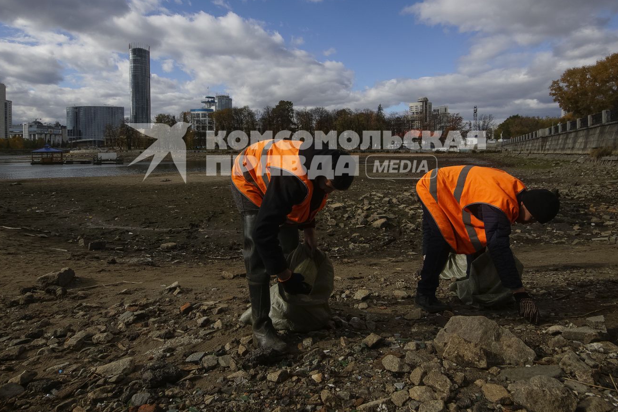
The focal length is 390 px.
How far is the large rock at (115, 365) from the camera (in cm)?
242.2
